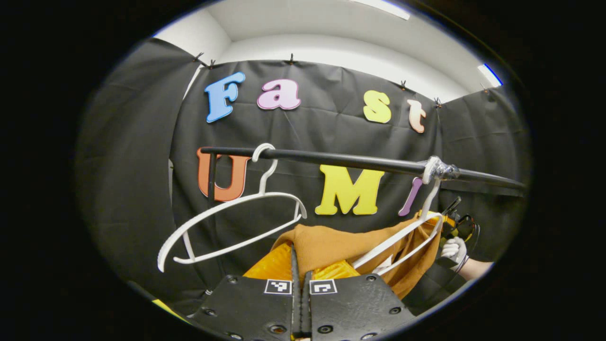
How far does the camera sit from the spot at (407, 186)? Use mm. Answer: Approximately 701 mm.
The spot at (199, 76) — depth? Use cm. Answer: 58.0 cm, roughly.
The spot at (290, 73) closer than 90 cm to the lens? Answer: yep
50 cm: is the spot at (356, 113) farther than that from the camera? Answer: yep
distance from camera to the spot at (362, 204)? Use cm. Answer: Its depth is about 66.7 cm.
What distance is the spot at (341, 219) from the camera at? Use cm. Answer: Depth: 67.5 cm.
